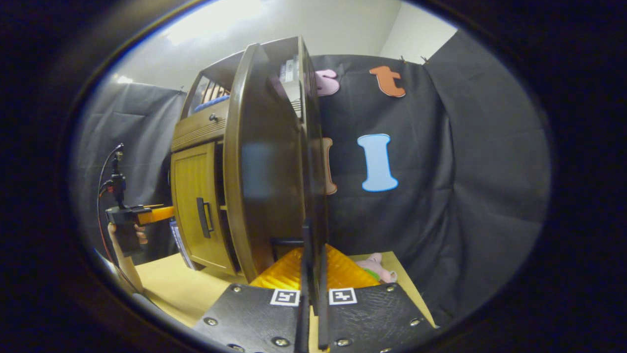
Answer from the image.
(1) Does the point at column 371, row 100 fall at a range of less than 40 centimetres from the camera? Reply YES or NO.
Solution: NO
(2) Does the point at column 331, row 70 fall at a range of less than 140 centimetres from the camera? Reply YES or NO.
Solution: YES
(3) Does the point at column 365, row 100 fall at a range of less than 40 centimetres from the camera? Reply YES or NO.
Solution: NO
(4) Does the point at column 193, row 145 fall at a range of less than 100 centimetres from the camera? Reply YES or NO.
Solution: YES
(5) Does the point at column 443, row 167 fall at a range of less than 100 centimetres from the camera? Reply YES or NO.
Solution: YES
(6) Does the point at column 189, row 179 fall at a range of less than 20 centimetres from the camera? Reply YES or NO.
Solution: NO
